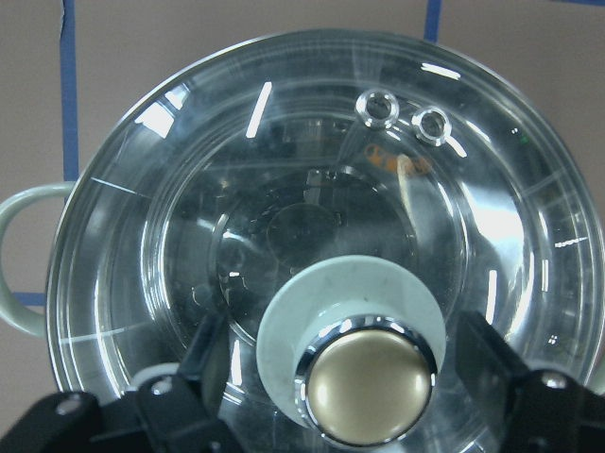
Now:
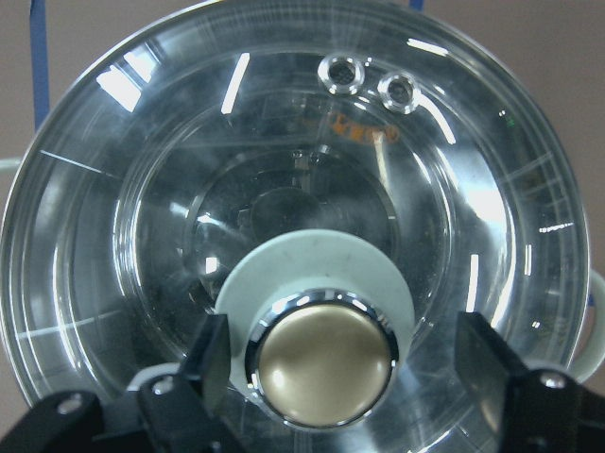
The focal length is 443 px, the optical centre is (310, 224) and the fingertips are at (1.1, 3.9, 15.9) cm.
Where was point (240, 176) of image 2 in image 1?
[263, 196]
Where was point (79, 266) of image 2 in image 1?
[118, 278]
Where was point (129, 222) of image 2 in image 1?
[158, 238]
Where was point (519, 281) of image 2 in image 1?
[536, 297]
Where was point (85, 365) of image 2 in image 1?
[119, 371]
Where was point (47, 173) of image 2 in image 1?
[95, 197]
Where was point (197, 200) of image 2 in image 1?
[222, 218]
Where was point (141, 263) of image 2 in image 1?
[167, 276]
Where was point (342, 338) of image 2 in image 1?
[386, 362]
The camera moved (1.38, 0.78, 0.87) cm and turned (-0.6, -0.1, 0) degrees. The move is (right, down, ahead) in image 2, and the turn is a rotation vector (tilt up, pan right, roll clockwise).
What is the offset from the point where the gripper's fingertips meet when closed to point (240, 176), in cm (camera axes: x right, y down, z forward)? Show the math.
Same point in image 1: (263, 196)
Lens distortion: small
Corrected for the turn = (263, 196) rotated by (0.6, 0.1, 0) degrees = (264, 191)
Parallax in x = 264 - 240 = 24 px
Pixels from centre = 264 - 310 = -46 px
Depth = (focal length * move right - pixels from centre * move ahead) / parallax = (443 * 1.38 - (-46) * 0.87) / 24 = (611.34 - (-40.02)) / 24 = 651.36 / 24 = 27.1 cm
Right of the camera = (x - centre x) * depth / focal length = (240 - 310) * 27.1 / 443 = -4.3 cm
Down from the camera = (y - centre y) * depth / focal length = (176 - 224) * 27.1 / 443 = -2.9 cm
Offset = (right, down, depth) - fingertips = (-4.3, -2.9, 27.1) - (1.1, 3.9, 15.9) = (-5.4, -6.8, 11.2) cm
Between the fingers? no
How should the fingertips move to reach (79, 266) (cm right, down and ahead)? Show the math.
Same point in image 1: (118, 278)
Lens distortion: small
Corrected for the turn = (118, 278) rotated by (0.6, 0.1, 0) degrees = (119, 273)
Parallax in x = 119 - 79 = 40 px
Pixels from centre = 119 - 310 = -191 px
Depth = (focal length * move right - pixels from centre * move ahead) / parallax = (443 * 1.38 - (-191) * 0.87) / 40 = (611.34 - (-166.17)) / 40 = 777.51 / 40 = 19.4 cm
Right of the camera = (x - centre x) * depth / focal length = (79 - 310) * 19.4 / 443 = -10.1 cm
Down from the camera = (y - centre y) * depth / focal length = (266 - 224) * 19.4 / 443 = 1.8 cm
Offset = (right, down, depth) - fingertips = (-10.1, 1.8, 19.4) - (1.1, 3.9, 15.9) = (-11.2, -2.1, 3.5) cm
Between the fingers? no
